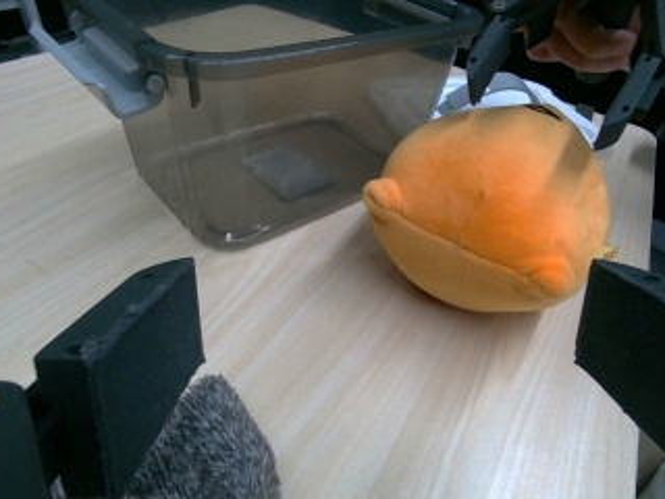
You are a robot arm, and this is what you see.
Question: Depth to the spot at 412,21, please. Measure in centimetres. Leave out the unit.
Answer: 33.5

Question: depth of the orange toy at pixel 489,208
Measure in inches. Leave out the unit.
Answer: 8.3

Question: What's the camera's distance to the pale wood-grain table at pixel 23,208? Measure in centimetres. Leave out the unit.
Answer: 30.1

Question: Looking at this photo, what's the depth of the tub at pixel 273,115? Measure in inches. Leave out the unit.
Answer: 9.4

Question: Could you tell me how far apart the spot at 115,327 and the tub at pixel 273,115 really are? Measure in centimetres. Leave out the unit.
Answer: 18.9

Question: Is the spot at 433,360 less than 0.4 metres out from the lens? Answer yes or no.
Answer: Yes.

